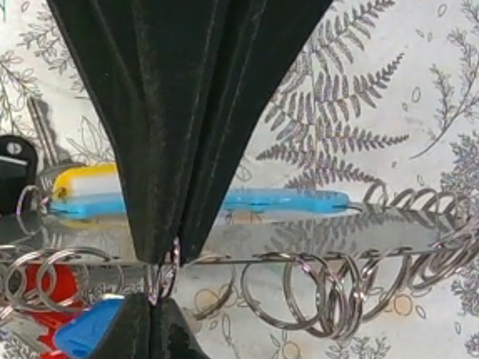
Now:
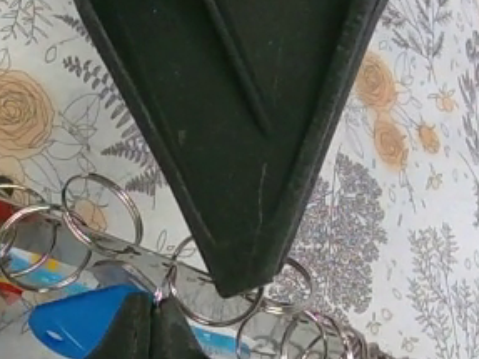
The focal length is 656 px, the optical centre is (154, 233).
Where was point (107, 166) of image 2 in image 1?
[264, 171]
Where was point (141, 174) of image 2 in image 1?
[299, 174]
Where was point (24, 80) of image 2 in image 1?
hidden
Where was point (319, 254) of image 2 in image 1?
out of view
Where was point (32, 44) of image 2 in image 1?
hidden
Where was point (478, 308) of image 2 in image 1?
out of view
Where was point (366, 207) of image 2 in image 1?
out of view
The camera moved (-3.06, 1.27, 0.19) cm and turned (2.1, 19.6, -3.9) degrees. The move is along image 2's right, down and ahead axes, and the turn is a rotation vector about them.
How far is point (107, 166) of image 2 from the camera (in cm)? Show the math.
Match in image 1: (264, 171)
Lens distortion: small
With the camera's turn undone = (264, 171) rotated by (-2.1, -19.6, 3.9) degrees = (41, 195)
Parallax in x = 41 − 107 = -66 px
Pixels from centre = 41 − 154 = -113 px
Depth = (focal length × move right − pixels from centre × move ahead) ÷ parallax = (656 × (-3.06) − (-113) × 0.19) ÷ (-66) = (-2007.36 − (-21.47)) ÷ (-66) = -1985.89 ÷ (-66) = 30.1 cm
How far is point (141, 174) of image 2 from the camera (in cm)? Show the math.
Match in image 1: (299, 174)
Lens distortion: small
With the camera's turn undone = (299, 174) rotated by (-2.1, -19.6, 3.9) degrees = (75, 201)
Parallax in x = 75 − 141 = -66 px
Pixels from centre = 75 − 154 = -79 px
Depth = (focal length × move right − pixels from centre × move ahead) ÷ parallax = (656 × (-3.06) − (-79) × 0.19) ÷ (-66) = (-2007.36 − (-15.01)) ÷ (-66) = -1992.35 ÷ (-66) = 30.2 cm
